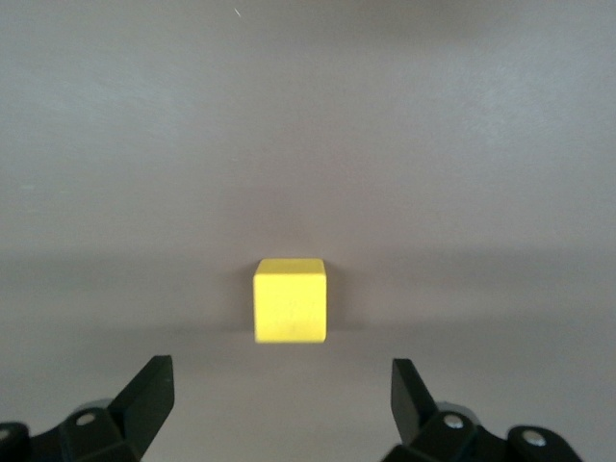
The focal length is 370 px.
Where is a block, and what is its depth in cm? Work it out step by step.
Pixel: (290, 299)
Opposite edges: (253, 300), (326, 300)
Size in the image = 326 - 253 = 73 px
Physical size: about 5.0 cm
Distance from the camera = focal length * physical size / size in the image = 370 * 5.0 / 73 = 25.3 cm
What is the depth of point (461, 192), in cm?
29.2
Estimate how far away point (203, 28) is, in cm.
27.0
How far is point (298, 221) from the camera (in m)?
0.295
